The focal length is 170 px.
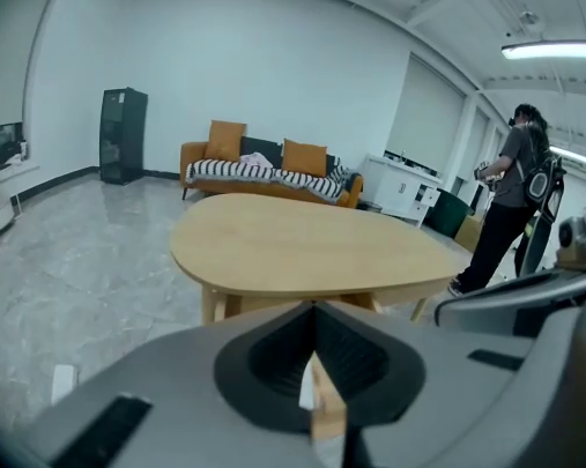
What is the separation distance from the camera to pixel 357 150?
201.9 cm

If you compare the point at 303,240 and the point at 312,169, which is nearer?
the point at 303,240

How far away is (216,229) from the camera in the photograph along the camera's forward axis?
1.391 ft

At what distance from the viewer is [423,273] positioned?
415 millimetres

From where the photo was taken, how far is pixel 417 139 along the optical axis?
6.904ft

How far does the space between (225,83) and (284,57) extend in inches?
28.65

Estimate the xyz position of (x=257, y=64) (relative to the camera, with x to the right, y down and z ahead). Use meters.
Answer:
(-0.456, -1.846, 1.409)

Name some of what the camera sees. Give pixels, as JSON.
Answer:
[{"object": "standing person", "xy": [512, 198]}]

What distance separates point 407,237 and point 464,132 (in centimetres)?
335.7

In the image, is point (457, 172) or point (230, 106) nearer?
point (230, 106)

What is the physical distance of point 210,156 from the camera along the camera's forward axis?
5.187 feet

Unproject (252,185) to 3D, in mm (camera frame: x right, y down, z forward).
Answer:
(-355, -414, 1466)

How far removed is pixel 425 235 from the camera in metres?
0.705

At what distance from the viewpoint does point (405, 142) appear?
2126 millimetres

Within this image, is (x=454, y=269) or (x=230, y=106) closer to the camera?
(x=454, y=269)

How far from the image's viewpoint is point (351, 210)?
2.565 ft

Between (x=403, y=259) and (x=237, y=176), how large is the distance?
137.1 cm

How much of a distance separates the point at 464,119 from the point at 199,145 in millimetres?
4147
